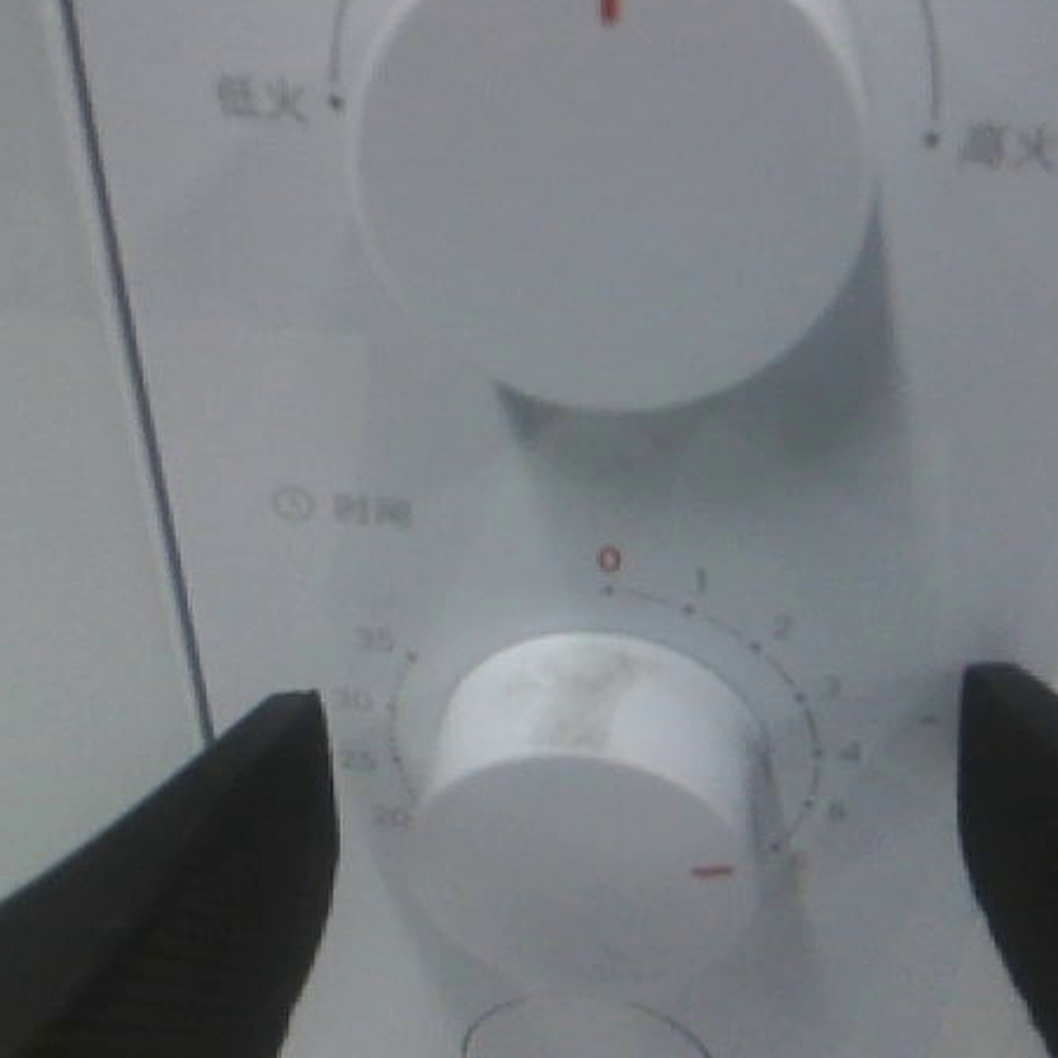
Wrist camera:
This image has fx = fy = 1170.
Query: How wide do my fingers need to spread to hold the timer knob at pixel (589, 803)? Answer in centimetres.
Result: 3.5 cm
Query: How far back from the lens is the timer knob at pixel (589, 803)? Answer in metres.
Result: 0.114 m
